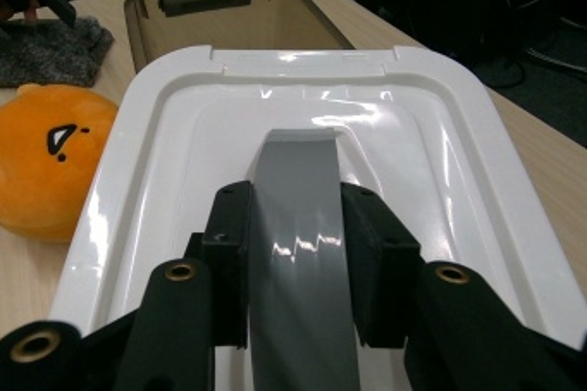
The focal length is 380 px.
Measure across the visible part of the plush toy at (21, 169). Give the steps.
True span ~ 11.6 cm
Opposite edges: (2, 226), (52, 85)
Apparent span = sqrt((52 - 2)**2 + (226 - 85)**2) = 150 px
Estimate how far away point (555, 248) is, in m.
0.11
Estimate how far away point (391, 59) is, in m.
0.19
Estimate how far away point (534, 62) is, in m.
1.77
